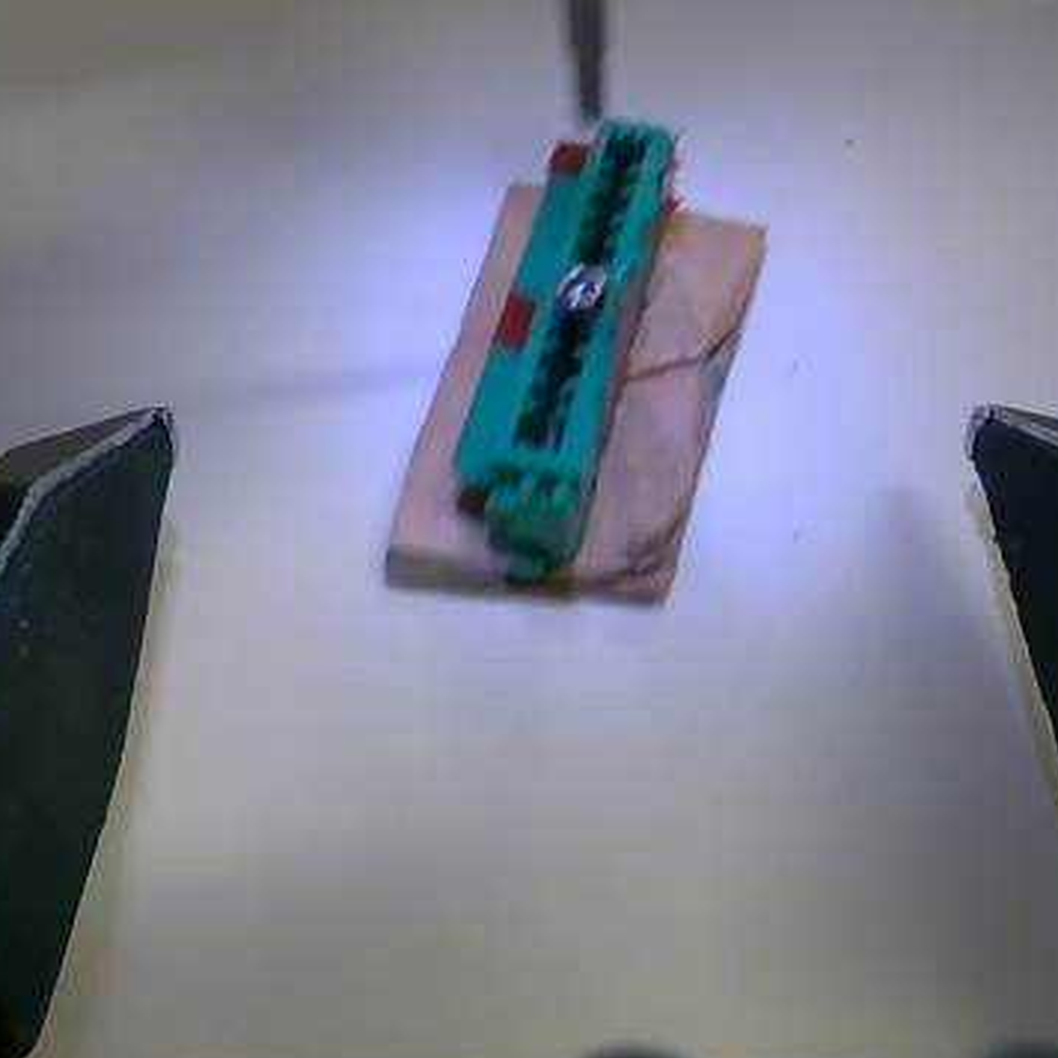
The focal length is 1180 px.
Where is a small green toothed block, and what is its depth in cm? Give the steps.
Location: (533, 435)
Opposite edges: (498, 328), (624, 363)
Apparent span = sqrt((624 - 498)**2 + (363 - 328)**2) = 131 px
Actual span ~ 1.2 cm
Depth = focal length * actual span / apparent span = 1180 * 1.2 / 131 = 10.8 cm
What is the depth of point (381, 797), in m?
0.100
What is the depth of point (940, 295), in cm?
12.4
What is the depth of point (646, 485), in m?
0.113
